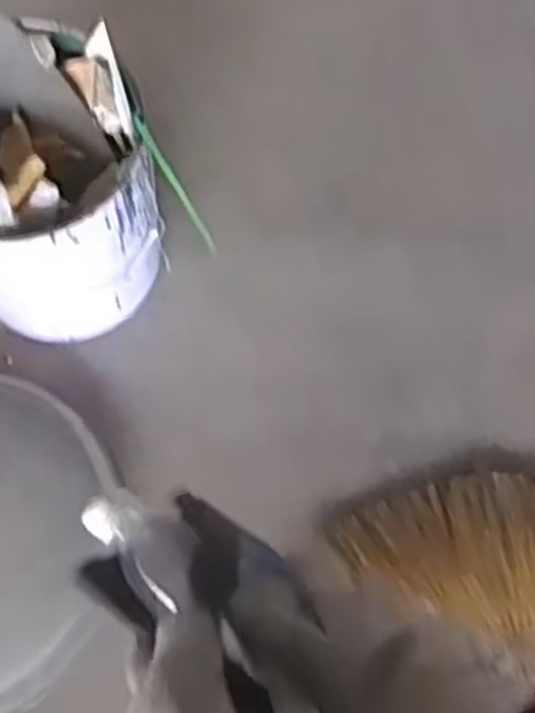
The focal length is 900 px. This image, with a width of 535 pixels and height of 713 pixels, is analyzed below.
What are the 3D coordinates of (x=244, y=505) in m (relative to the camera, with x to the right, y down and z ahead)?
(-0.034, 0.228, 1.445)

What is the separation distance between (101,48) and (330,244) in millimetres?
495

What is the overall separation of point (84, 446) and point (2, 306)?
24.9cm

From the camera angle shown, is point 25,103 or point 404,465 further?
point 404,465

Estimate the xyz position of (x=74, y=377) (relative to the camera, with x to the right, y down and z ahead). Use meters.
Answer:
(-0.291, 0.028, 1.403)

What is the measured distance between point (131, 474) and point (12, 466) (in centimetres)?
20.2

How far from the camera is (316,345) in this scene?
1447 mm

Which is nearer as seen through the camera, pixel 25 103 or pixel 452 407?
pixel 25 103

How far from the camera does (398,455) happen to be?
1.325 metres

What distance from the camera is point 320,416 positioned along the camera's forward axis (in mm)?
1452

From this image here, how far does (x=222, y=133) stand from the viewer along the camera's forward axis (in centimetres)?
140.3

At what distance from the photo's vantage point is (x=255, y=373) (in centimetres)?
144.4

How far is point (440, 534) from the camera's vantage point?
1269 mm

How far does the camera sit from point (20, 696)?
1.275 meters

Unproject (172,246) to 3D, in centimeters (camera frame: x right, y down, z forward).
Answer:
(-14.6, -17.1, 138.9)

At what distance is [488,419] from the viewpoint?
1.408 m

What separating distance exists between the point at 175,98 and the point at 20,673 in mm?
841

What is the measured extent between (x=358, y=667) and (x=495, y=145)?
3.366 ft

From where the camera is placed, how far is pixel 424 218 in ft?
4.567

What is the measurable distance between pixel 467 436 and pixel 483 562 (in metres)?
0.220

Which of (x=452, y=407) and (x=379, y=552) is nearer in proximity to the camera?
(x=379, y=552)

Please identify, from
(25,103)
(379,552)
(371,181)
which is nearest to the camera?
(25,103)

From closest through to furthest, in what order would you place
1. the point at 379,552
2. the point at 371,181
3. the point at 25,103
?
1. the point at 25,103
2. the point at 379,552
3. the point at 371,181
